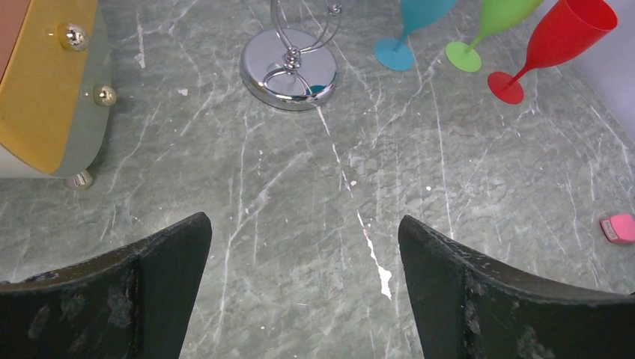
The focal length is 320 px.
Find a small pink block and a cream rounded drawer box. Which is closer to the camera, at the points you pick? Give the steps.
Small pink block: pixel (618, 224), depth ~ 48.6 cm
Cream rounded drawer box: pixel (58, 95), depth ~ 26.4 cm
Compare the depths: 26.4 < 48.6
Closer to the camera: cream rounded drawer box
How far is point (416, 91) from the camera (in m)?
0.54
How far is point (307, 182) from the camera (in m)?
0.42
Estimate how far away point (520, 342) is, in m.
0.06
